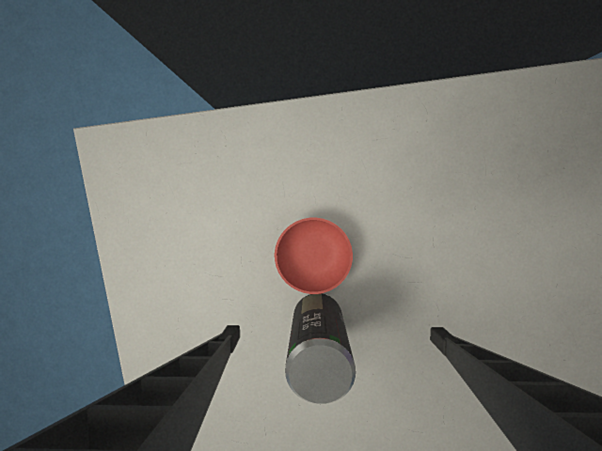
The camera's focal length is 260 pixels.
- Estimate the distance between the camera and the can seen at (319, 351). I need it in centimeters.
= 23.9
- Which is the closer of the two, the spot at pixel (128, 56) or the spot at pixel (387, 212)?
= spot at pixel (387, 212)
- What depth would a depth sensor at the camera report for the bowl seen at (313, 256)? I need it in centimeters.
= 35.0
- I want to know how far the bowl seen at (313, 256) is from the can seen at (319, 351). I need it in centimeters.
= 13.3
- Estimate depth: the spot at pixel (18, 234). I need it in centimeters.
= 129.2
